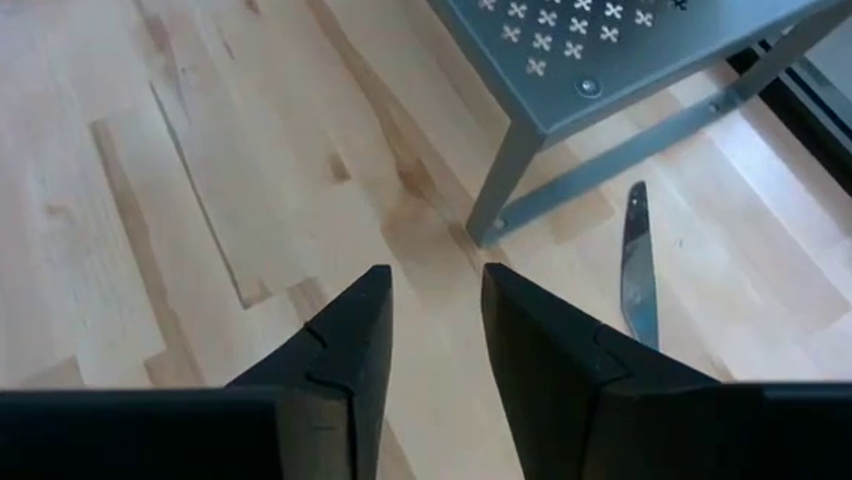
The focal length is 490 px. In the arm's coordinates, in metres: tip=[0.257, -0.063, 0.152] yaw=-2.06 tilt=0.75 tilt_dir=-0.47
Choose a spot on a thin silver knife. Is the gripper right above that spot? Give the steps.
Thin silver knife: at (638, 278)
Going straight down, the gripper lands at: (427, 361)
Error right in the picture ≈ 0.122 m
Error up in the picture ≈ 0.046 m
Picture right, in the arm's axes = (cos(yaw), sin(yaw)) = (cos(-2.06), sin(-2.06)) = (-0.470, -0.883)
Picture up, in the arm's axes = (-sin(yaw), cos(yaw)) = (0.883, -0.470)
Move = error right × picture right + error up × picture up = 0.122 × (-0.470, -0.883) + 0.046 × (0.883, -0.470) = (-0.017, -0.129) m
New position = tip + move = (0.257, -0.063) + (-0.017, -0.129) = (0.240, -0.192) m
Distance to move = √((-0.017)² + (-0.129)²) = 0.130 m
Lined up (within 0.02 m)? 0.130 ≥ 0.02, so no
